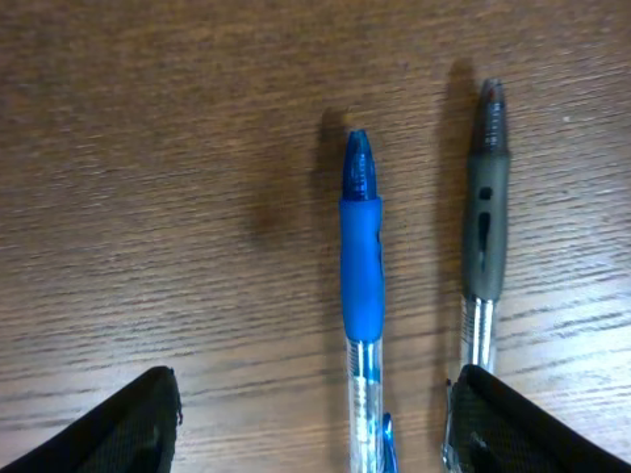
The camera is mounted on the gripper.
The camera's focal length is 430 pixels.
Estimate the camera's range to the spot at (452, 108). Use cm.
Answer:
The depth is 10.9cm.
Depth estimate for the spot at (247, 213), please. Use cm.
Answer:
It's about 11.8cm away.
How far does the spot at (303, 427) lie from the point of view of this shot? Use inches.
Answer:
It's about 5.6in away.
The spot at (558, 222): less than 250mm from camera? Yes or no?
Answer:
yes
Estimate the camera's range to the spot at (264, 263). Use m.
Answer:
Around 0.122m.
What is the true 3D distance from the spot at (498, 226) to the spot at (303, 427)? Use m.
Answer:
I'd say 0.090m.
